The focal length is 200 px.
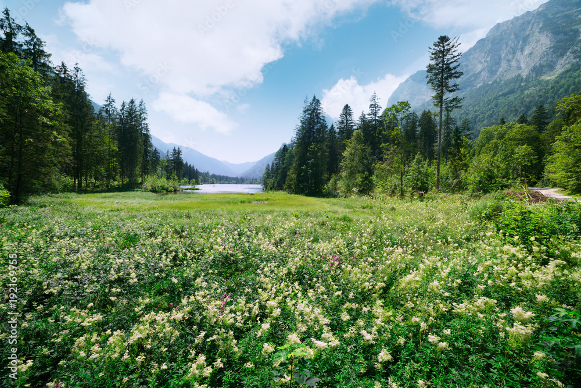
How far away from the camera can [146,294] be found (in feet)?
15.1

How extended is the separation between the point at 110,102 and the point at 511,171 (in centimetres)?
8365

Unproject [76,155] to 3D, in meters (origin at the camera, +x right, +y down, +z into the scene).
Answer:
(-39.98, -7.18, 38.16)

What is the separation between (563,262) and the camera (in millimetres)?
4770

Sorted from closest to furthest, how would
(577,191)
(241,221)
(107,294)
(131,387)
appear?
(131,387) → (107,294) → (241,221) → (577,191)

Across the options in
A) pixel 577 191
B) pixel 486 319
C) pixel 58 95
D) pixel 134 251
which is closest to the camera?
pixel 486 319

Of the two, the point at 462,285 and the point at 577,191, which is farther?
the point at 577,191

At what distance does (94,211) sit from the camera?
1415cm

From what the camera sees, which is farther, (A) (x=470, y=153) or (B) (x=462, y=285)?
(A) (x=470, y=153)

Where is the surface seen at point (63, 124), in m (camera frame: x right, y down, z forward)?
(-32.25, -9.89, 28.89)

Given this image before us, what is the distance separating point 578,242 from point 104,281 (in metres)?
13.1

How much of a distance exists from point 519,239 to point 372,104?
58.8 metres

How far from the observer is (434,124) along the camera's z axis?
6122 cm

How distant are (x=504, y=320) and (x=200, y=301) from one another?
545 cm

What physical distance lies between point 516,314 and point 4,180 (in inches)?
1115

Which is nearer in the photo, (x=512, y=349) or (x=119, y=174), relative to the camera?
(x=512, y=349)

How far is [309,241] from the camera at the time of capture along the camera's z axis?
336 inches

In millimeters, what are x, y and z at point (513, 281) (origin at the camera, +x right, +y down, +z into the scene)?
(5062, 1975, 4617)

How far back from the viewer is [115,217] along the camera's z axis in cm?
1182

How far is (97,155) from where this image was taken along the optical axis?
41750mm

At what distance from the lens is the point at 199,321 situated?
3.77 metres

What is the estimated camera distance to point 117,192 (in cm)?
3919

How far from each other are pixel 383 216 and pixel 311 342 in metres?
11.4
